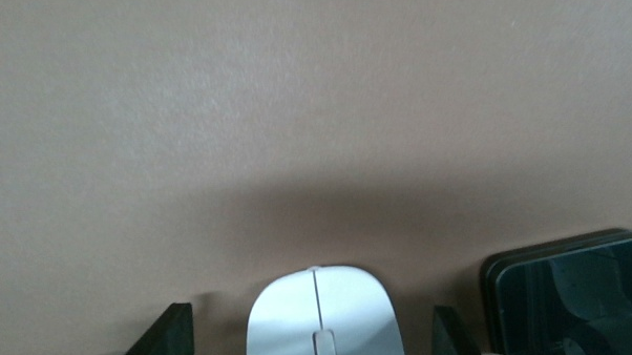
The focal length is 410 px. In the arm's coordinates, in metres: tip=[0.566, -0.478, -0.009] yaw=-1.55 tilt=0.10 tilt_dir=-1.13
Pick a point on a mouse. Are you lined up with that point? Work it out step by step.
Mouse: at (327, 347)
Spot straight below the gripper: (313, 315)
Error right in the image ≈ 0.005 m
Error up in the image ≈ -0.008 m
Image right, in the arm's axes = (cos(yaw), sin(yaw)) = (cos(-1.55), sin(-1.55)) = (0.021, -1.000)
Image up, in the arm's axes = (-sin(yaw), cos(yaw)) = (1.000, 0.021)
Move = error right · image right + error up · image up = 0.005 · (0.021, -1.000) + (-0.008) · (1.000, 0.021) = (-0.008, -0.005) m
Target = tip + move = (0.566, -0.478) + (-0.008, -0.005) = (0.558, -0.483) m
Distance to move = √((-0.008)² + (-0.005)²) = 0.009 m
Lined up (within 0.02 m)? 0.009 < 0.02, so yes
